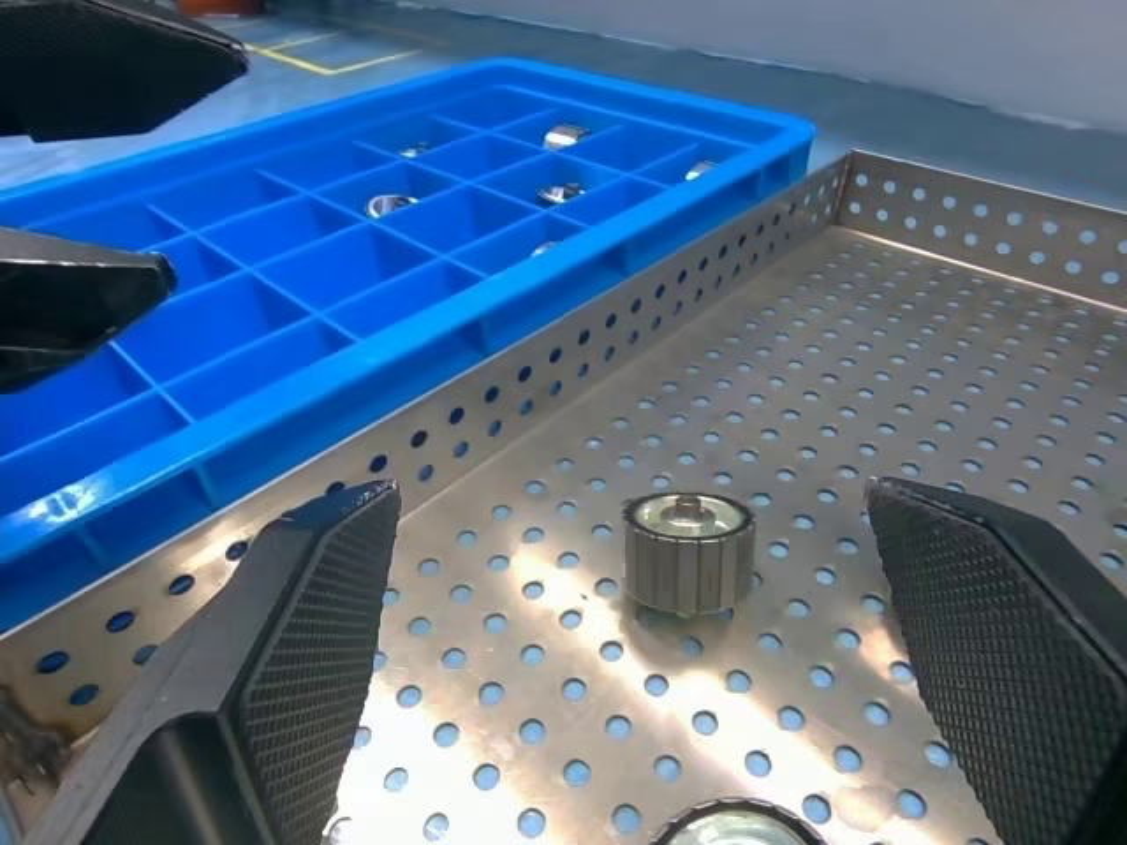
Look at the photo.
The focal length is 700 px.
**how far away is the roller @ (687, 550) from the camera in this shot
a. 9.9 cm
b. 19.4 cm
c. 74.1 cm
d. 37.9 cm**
b

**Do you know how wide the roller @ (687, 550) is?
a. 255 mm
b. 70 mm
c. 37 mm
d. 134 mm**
c

